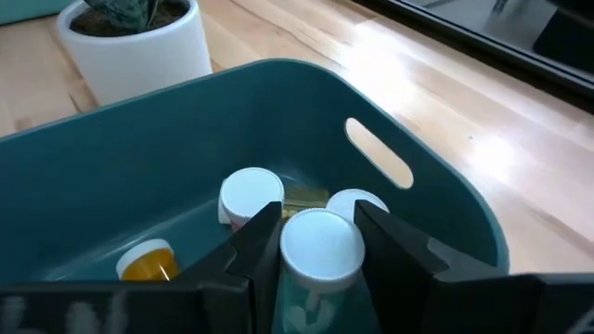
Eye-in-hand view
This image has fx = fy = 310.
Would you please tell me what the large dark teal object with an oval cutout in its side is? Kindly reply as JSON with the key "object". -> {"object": "storage bin"}
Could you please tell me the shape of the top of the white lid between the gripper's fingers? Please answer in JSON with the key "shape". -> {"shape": "round"}
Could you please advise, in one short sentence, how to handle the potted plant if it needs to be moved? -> Hold it by the sides of its pot and keep it upright so the soil doesn't spill.
Side offset from my fingertips to the white-capped medicine bottle located at x=321, y=246 in meters? -> left 0.003m
